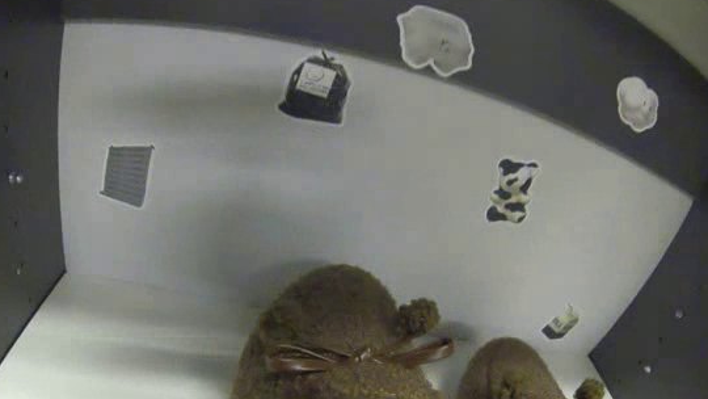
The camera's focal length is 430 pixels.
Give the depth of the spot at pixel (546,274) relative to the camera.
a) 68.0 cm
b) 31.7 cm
b)

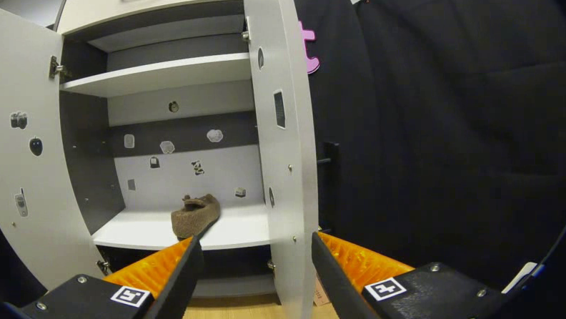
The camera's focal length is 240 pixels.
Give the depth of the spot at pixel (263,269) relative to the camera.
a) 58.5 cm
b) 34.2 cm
a)

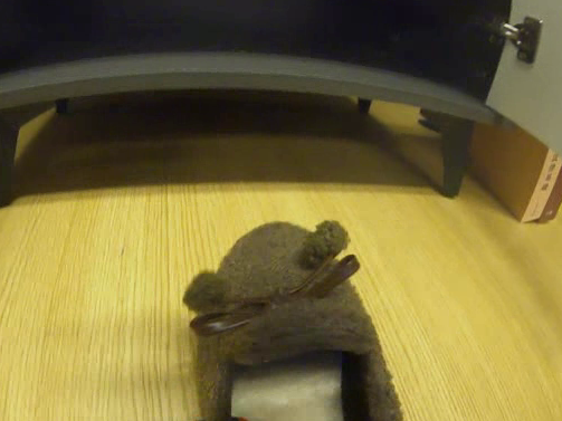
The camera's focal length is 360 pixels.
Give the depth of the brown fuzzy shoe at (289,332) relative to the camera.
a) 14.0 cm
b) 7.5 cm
a)

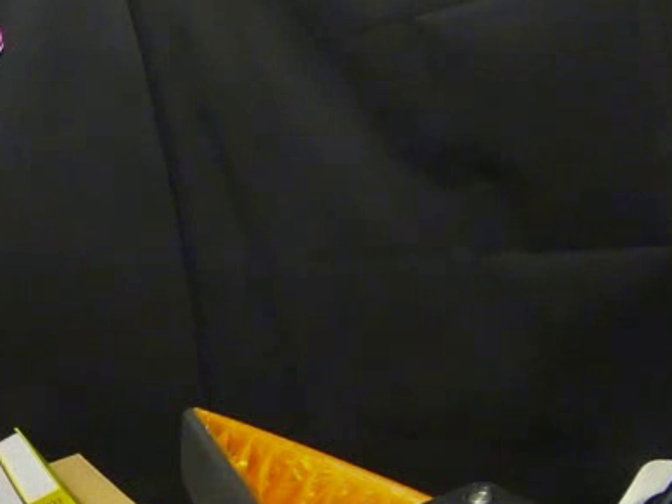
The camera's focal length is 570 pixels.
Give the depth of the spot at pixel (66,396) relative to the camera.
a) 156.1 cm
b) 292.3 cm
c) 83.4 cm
c)

